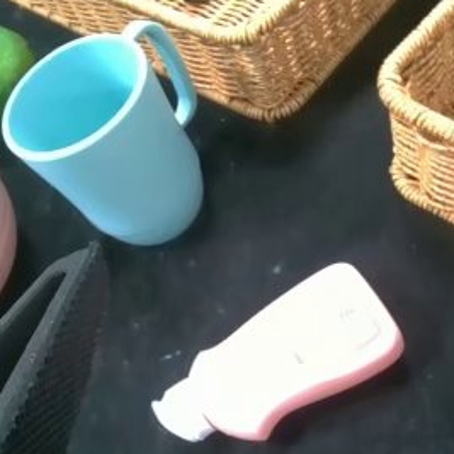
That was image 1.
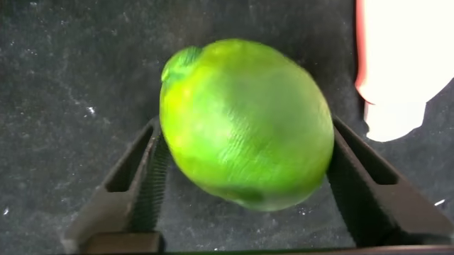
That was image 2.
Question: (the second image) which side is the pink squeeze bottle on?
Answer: right

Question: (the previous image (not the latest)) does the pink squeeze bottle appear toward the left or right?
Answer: right

